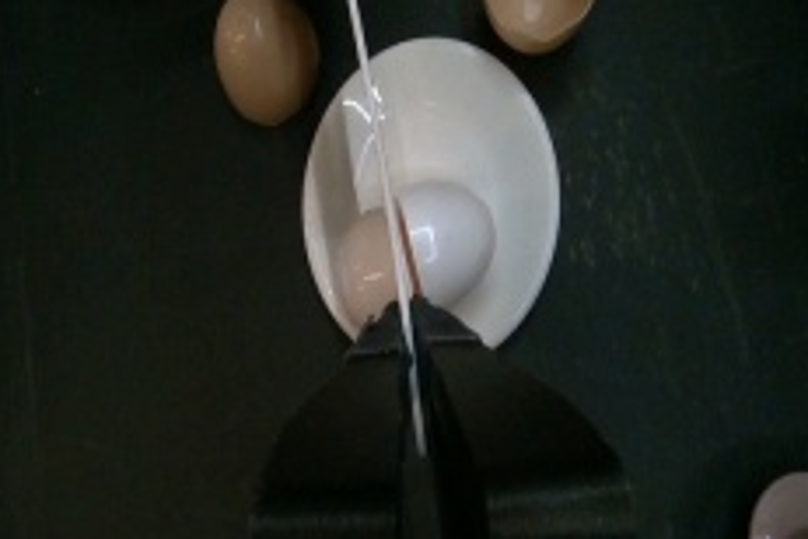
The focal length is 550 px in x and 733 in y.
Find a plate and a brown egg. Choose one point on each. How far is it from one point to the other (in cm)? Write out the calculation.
Plate: pixel (452, 110), depth ≈ 22.2 cm
Brown egg: pixel (264, 43), depth ≈ 21.9 cm
Offset across the image ≈ 7.8 cm
Depth offset = 22.2 - 21.9 = 0.3 cm
Distance = sqrt(offset across the image^2 + depth offset^2) = sqrt(7.8^2 + 0.3^2) = 7.8 cm
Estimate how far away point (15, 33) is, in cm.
27.6
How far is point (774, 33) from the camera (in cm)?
21.3
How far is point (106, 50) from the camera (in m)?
0.265
